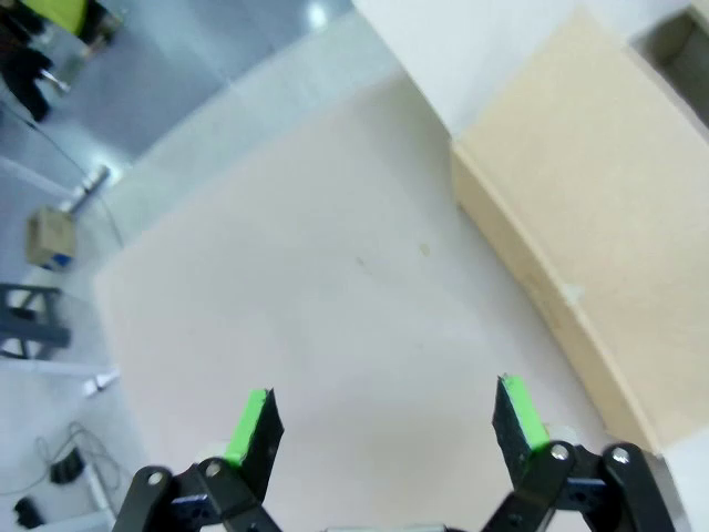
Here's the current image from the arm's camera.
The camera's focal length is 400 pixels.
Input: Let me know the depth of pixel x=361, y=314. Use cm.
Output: 35 cm.
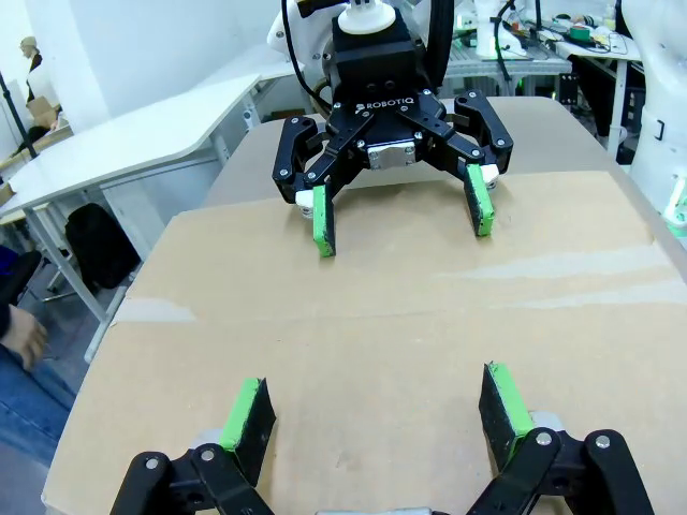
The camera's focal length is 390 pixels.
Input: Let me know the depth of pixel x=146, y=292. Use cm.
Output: 25 cm.
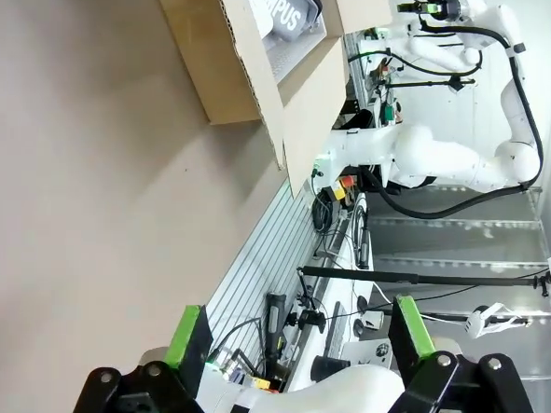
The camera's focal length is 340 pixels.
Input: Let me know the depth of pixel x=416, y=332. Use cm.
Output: 11 cm.
